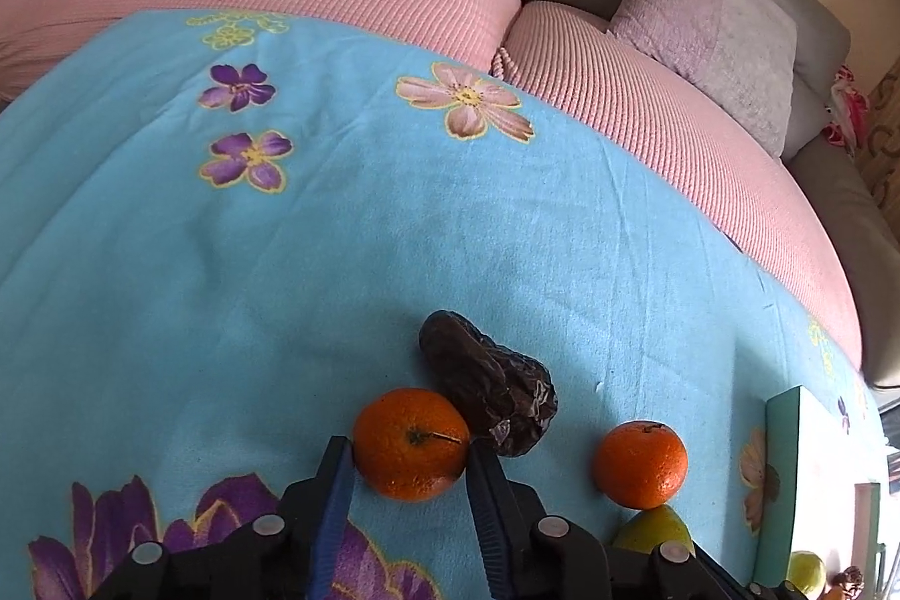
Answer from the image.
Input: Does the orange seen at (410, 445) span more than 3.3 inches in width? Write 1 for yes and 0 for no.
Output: 0
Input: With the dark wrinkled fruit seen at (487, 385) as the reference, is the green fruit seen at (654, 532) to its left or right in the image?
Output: right
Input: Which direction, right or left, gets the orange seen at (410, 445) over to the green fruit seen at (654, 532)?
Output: right
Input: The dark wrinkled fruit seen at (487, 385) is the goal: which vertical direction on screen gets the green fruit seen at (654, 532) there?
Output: up
